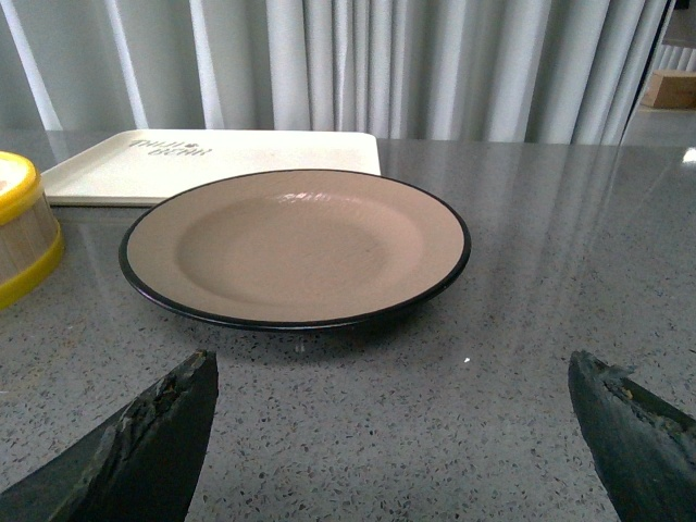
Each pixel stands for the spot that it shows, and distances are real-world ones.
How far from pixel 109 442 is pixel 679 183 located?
2.172 feet

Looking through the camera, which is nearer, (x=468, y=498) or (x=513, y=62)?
(x=468, y=498)

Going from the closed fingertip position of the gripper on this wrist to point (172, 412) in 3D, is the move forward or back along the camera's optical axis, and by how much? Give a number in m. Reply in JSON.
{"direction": "back", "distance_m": 0.023}

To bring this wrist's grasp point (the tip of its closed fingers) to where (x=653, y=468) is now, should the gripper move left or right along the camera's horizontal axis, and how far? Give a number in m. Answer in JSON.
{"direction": "right", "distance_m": 0.045}

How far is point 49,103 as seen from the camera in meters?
0.692

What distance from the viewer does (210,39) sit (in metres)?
0.629

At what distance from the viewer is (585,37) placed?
1.977 feet

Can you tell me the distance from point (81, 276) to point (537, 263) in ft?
1.178

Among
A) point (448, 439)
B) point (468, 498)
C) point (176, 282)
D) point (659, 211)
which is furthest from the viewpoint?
point (659, 211)

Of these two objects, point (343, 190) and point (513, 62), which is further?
point (513, 62)

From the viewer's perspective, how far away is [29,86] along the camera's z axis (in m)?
0.699

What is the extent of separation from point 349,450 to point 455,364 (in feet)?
0.274

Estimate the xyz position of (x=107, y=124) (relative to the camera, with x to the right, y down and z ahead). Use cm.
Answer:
(-41.7, -24.6, 74.2)

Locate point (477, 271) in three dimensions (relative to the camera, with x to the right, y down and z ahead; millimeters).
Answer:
(102, 4, 342)

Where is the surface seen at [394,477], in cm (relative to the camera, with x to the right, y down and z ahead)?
(2.0, 9.1, 18.5)

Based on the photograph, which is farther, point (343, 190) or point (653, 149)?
point (653, 149)

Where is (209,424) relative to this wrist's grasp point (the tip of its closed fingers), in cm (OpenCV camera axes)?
(-3.8, 1.2, -0.6)

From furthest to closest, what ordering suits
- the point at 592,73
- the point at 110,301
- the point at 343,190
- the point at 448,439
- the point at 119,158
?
the point at 592,73 > the point at 119,158 > the point at 343,190 > the point at 110,301 > the point at 448,439

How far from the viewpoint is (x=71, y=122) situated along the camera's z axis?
71.6 cm

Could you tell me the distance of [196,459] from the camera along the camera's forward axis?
0.291ft

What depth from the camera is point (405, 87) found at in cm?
65.2

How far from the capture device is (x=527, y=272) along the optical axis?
1.121 feet

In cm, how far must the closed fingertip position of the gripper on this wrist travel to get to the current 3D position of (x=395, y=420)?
12.4

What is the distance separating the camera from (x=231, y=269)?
11.90 inches

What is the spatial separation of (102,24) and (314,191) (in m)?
0.540

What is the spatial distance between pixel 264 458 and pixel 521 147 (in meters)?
0.644

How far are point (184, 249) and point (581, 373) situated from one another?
25.7 cm
